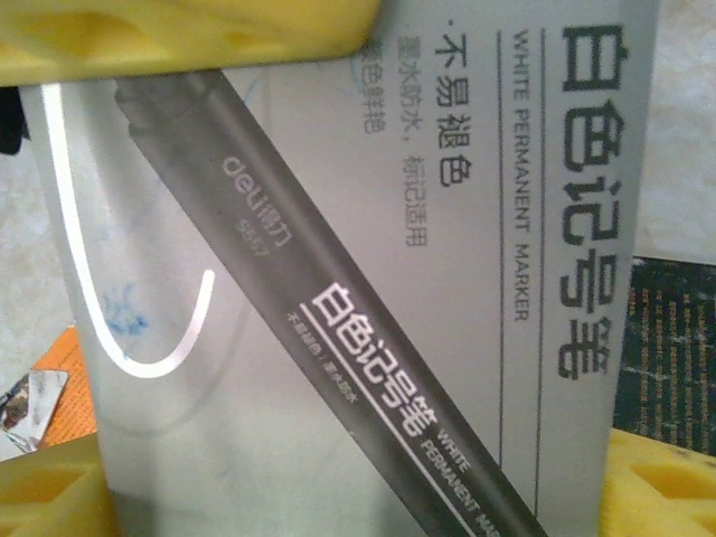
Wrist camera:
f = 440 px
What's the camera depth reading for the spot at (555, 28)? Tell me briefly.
Maybe 4.9 cm.

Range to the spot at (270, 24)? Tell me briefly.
Estimated at 4.4 cm.

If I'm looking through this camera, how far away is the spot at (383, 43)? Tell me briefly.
5.0 cm from the camera.

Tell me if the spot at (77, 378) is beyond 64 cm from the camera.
No.

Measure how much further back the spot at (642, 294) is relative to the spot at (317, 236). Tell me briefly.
Estimated 21.6 cm.

